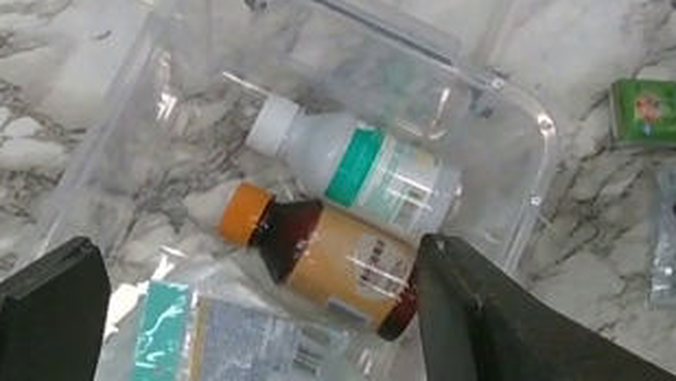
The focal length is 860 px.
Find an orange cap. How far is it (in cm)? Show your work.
Position in the image: (252, 200)
Edges: (229, 238), (257, 189)
Apparent span = sqrt((257 - 229)**2 + (238 - 189)**2) = 56 px
Physical span ~ 2.6 cm
Depth = focal length * physical span / apparent span = 860 * 2.6 / 56 = 39.9 cm
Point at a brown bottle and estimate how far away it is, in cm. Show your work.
Position in the image: (320, 250)
Edges: (303, 295), (344, 213)
Apparent span = sqrt((344 - 303)**2 + (295 - 213)**2) = 92 px
Physical span ~ 4.2 cm
Depth = focal length * physical span / apparent span = 860 * 4.2 / 92 = 39.3 cm
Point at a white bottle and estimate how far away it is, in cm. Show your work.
Position in the image: (344, 158)
Edges: (258, 116), (450, 212)
Apparent span = sqrt((450 - 258)**2 + (212 - 116)**2) = 215 px
Physical span ~ 10.0 cm
Depth = focal length * physical span / apparent span = 860 * 10.0 / 215 = 40.0 cm
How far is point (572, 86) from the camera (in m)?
0.466
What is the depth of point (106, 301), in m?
0.150
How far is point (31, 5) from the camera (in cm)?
44.5
